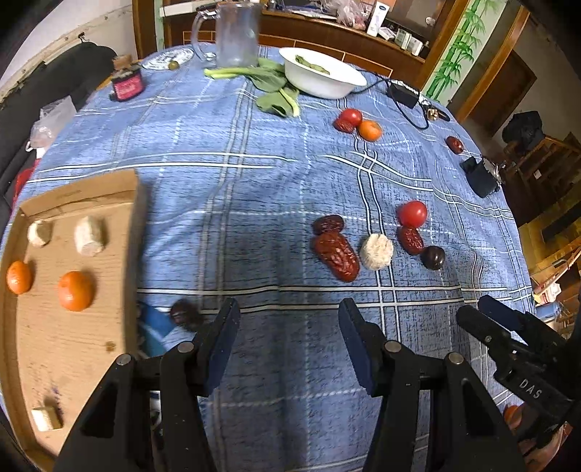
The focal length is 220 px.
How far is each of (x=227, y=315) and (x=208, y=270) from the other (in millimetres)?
73

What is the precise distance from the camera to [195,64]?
1.054ft

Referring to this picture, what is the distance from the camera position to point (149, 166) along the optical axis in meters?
0.197

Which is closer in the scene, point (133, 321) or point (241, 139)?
point (133, 321)

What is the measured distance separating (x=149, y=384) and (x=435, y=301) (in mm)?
242

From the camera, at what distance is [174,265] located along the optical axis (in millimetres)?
163

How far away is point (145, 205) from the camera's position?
167 millimetres

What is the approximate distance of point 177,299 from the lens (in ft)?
0.498

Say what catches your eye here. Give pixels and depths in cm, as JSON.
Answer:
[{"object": "white bowl", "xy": [319, 74], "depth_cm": 24.1}, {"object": "pale round fruit", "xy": [377, 251], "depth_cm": 17.8}, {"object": "smaller dark date", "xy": [328, 224], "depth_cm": 18.9}, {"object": "blue plaid tablecloth", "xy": [225, 153], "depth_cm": 22.0}, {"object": "dark round fruit", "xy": [433, 258], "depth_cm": 19.4}, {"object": "large red date", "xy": [336, 256], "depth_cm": 16.7}]

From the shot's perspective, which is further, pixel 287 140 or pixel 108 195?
pixel 287 140

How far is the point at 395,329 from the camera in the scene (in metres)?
0.172

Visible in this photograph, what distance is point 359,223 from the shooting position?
0.695ft

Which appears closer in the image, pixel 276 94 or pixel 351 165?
pixel 351 165

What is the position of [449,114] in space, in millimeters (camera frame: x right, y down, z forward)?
(454, -371, 433)

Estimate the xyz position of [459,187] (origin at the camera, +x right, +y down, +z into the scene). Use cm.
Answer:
(28.7, -9.7, 28.7)

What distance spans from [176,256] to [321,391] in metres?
0.157

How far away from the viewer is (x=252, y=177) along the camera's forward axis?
7.46 inches

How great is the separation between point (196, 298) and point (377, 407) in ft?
0.567
